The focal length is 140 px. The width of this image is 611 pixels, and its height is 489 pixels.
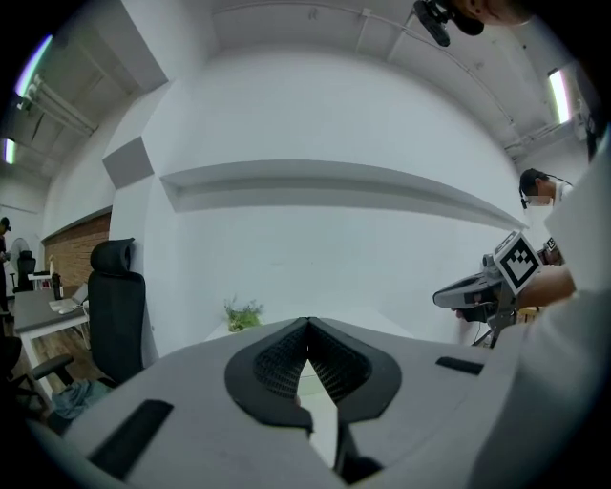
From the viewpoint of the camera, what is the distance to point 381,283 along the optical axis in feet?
2.33

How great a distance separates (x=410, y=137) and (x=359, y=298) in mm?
949

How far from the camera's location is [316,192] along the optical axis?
0.71m

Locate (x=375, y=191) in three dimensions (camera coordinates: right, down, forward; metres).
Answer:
(0.398, -0.301, 0.742)

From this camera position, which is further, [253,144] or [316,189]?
[316,189]

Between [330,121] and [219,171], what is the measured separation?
576mm

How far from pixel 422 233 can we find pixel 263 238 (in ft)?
3.08

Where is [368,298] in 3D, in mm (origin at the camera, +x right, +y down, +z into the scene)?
(329, 284, 696)

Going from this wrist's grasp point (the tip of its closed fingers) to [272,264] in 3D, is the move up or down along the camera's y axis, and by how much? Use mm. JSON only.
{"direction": "down", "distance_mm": 39}

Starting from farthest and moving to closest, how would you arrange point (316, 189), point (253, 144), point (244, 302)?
point (316, 189)
point (244, 302)
point (253, 144)

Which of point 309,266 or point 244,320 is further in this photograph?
point 309,266

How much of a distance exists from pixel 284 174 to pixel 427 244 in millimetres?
945

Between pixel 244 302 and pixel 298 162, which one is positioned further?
pixel 244 302

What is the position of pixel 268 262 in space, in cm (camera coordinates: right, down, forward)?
(-17.4, 8.4, 66.7)

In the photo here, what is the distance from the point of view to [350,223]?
71.5 centimetres

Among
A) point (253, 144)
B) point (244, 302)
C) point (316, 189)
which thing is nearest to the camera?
point (253, 144)

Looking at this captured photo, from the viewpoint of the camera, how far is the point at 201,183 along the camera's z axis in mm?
655

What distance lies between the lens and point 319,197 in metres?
0.71

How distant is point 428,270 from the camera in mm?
742

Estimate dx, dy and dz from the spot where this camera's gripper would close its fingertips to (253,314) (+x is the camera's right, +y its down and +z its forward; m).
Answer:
(-0.233, 0.252, 0.460)

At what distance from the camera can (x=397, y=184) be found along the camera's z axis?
2.403 feet

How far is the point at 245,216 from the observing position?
2.209ft

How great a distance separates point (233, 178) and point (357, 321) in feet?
3.08

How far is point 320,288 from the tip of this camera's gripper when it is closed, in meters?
0.59

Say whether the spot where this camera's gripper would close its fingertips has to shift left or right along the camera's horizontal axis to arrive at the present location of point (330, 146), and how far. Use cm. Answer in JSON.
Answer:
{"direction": "right", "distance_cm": 10.3}

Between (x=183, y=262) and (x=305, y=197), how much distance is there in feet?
2.38

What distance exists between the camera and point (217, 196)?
2.190ft
